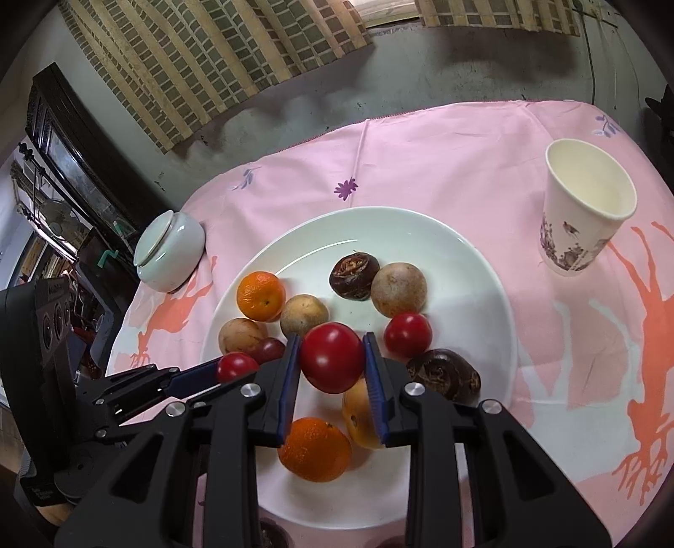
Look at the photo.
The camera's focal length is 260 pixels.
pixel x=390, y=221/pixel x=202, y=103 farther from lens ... Pixel x=202, y=103
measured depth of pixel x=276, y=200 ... 34.3 cm
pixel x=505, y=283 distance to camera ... 16.5 cm
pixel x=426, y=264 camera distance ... 19.4 cm
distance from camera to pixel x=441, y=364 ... 13.3 cm
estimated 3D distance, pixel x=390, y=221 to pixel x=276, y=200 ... 19.0 cm
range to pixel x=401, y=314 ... 16.1 cm
